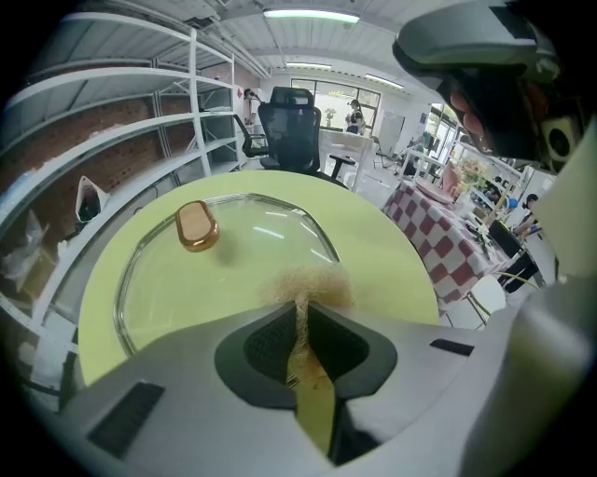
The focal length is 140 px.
From where this photo was taken, how far away is the point at (380, 261)? Reply in plain English.
The point at (380, 261) has a depth from the camera of 19 cm.
Out of the point at (426, 246) and the point at (255, 108), which one is the farther away? Reply in plain English.
For the point at (426, 246) versus the point at (255, 108), the deeper object is the point at (255, 108).
What's the z-distance of the point at (320, 150) from the camera? Reply in plain English.
Looking through the camera, the point at (320, 150) is about 150 cm away.
Is the point at (205, 224) more than 30 cm from where the picture was taken?
no
What's the depth of the point at (392, 296) in this frame? Reply in plain English.
The depth of the point at (392, 296) is 15 cm.
From this vantage point, how far off is the point at (291, 158)? Reply in plain English.
The point at (291, 158) sits 109 cm from the camera.
